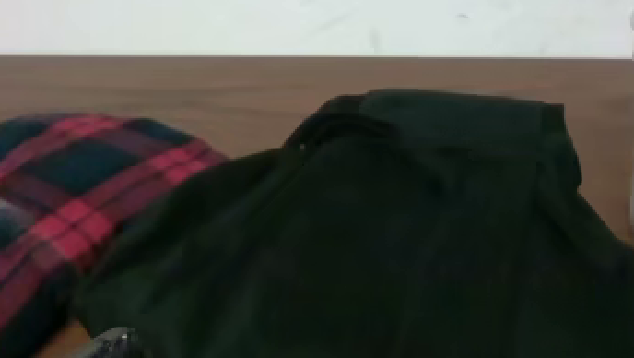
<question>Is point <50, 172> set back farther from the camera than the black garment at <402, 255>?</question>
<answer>Yes.</answer>
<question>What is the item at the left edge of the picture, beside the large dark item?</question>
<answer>A red and dark plaid cloth</answer>
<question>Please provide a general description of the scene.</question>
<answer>A large, very dark garment lies across a brown surface and fills much of the foreground. To its left is a plaid cloth in red and dark tones. A pale, whitish area runs along the top of the picture behind the brown surface.</answer>
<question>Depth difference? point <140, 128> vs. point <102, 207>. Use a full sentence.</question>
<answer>The depth gap between point <102, 207> and the farther point <140, 128> is 78 mm.</answer>
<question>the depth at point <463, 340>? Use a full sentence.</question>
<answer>The distance from the camera to point <463, 340> is 251 mm.</answer>
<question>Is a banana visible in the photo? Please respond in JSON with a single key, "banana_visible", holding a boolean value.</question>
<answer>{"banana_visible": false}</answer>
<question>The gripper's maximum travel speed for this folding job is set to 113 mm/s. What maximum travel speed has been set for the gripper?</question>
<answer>113 mm/s</answer>
